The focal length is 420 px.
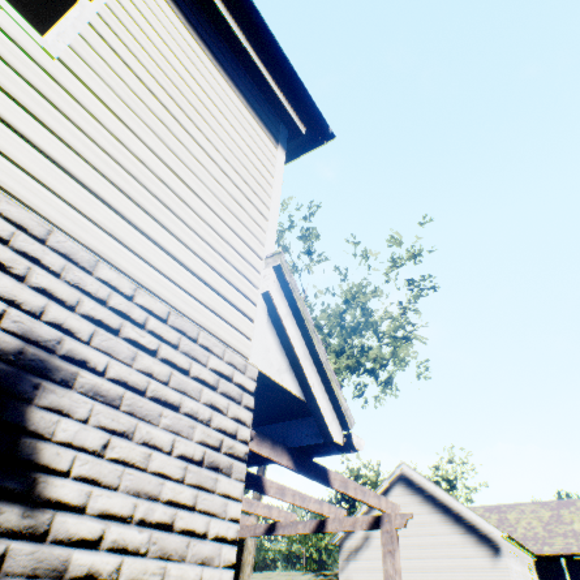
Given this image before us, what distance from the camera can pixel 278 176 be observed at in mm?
4521

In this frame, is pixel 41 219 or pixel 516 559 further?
pixel 516 559

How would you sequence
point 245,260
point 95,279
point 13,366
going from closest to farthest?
1. point 13,366
2. point 95,279
3. point 245,260

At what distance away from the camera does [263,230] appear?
3924 millimetres

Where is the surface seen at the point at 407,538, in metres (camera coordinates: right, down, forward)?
(7.21, 15.26, 24.92)

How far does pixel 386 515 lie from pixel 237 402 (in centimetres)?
323

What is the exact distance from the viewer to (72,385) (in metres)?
1.95

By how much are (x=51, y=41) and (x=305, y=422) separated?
11.1 ft

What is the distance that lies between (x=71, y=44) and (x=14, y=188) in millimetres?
1160

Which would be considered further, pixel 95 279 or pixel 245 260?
pixel 245 260

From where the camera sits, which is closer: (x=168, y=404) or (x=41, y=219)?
(x=41, y=219)

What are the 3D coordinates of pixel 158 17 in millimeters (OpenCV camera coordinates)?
(-1072, -2230, 3522)

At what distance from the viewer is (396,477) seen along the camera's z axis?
27280mm

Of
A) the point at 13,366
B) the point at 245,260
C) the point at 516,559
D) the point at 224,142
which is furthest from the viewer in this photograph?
the point at 516,559

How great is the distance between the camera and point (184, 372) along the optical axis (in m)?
2.54

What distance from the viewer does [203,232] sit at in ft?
10.3

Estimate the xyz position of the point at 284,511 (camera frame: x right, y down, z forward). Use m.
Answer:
(-0.07, 3.14, 5.85)

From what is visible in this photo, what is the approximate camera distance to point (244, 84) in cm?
455

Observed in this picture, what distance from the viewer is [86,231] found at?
2275 mm

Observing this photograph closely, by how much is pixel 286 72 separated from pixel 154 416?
12.9 ft

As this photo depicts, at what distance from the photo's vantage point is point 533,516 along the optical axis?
32421mm

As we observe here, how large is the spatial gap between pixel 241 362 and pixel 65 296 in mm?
1313

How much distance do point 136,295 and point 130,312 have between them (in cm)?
12
